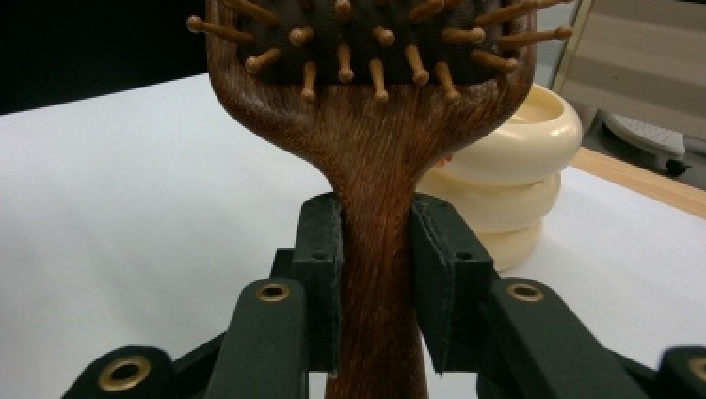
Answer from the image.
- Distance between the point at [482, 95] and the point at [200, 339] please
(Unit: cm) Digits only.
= 18.4
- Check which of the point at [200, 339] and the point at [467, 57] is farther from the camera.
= point at [200, 339]
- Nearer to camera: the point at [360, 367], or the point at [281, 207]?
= point at [360, 367]
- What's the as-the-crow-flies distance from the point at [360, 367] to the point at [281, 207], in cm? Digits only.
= 22.7
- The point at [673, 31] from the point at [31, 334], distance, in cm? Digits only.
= 145.1
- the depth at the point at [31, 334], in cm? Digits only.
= 20.2
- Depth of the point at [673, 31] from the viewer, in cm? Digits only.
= 110.9
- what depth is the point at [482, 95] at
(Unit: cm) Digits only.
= 9.2
